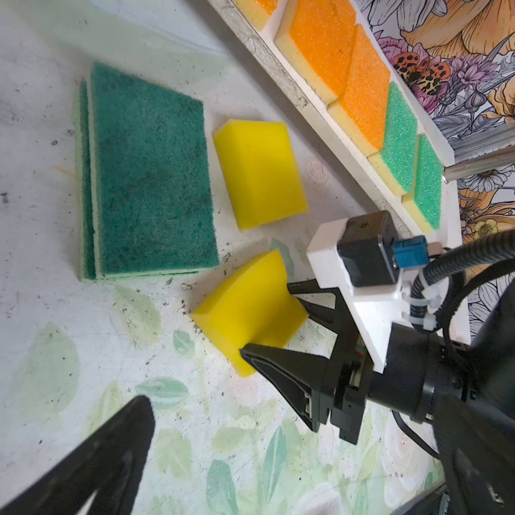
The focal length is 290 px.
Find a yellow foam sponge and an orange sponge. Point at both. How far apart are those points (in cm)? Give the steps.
Yellow foam sponge: pixel (250, 312), depth ≈ 23.2 cm
Orange sponge: pixel (358, 108), depth ≈ 28.3 cm
Offset across the image ≈ 20.1 cm
Depth offset = 28.3 - 23.2 = 5.1 cm
Distance = √(offset across the image² + depth offset²) = √(20.1² + 5.1²) = 20.7 cm
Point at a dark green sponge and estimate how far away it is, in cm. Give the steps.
Location: (149, 158)
Edges: (146, 81), (157, 273)
Size in the image = √((157 - 146)² + (273 - 81)²) = 192 px
True size ≈ 11.4 cm
Distance from the camera = focal length × true size / size in the image = 290 × 11.4 / 192 = 17.2 cm
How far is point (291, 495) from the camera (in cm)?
26.5
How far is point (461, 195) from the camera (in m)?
0.853
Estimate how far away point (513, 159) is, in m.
0.441
